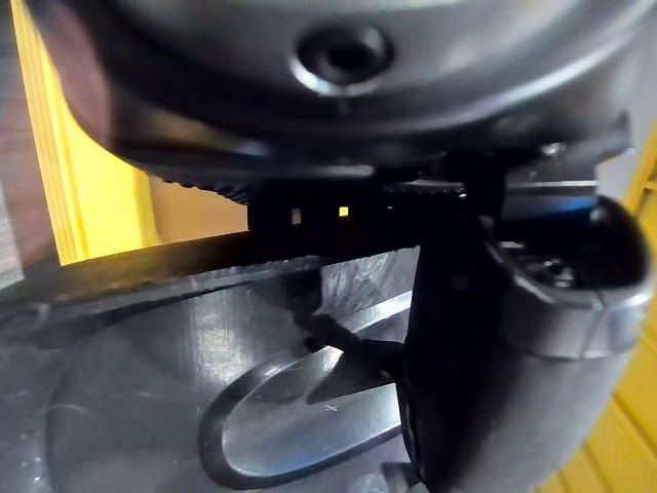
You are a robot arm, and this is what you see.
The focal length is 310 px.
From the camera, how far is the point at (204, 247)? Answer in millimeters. 82
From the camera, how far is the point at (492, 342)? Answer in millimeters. 52
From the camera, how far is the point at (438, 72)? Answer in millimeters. 41
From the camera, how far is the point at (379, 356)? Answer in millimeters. 114
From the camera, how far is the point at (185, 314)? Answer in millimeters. 82
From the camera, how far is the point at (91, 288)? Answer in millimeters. 64
